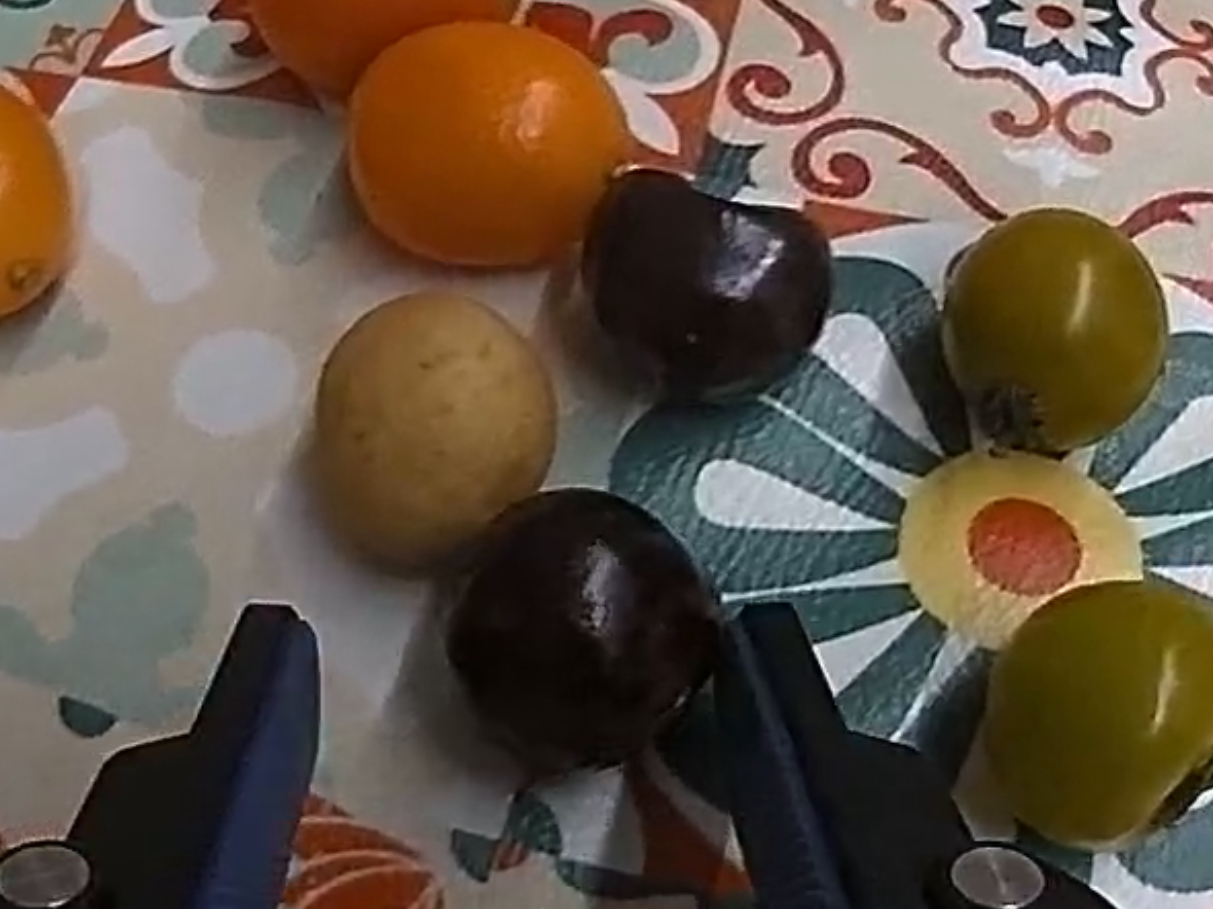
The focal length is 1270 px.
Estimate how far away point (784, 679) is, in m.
0.099
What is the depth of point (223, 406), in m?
0.157
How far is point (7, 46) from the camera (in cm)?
19.9
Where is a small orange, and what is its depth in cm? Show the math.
Location: (492, 136)
Edges: (348, 143), (628, 143)
Size in pixels = 628 - 348 = 280 px
Actual size ≈ 3.4 cm
Distance from the camera = focal length × actual size / size in pixels = 1270 × 3.4 / 280 = 15.4 cm
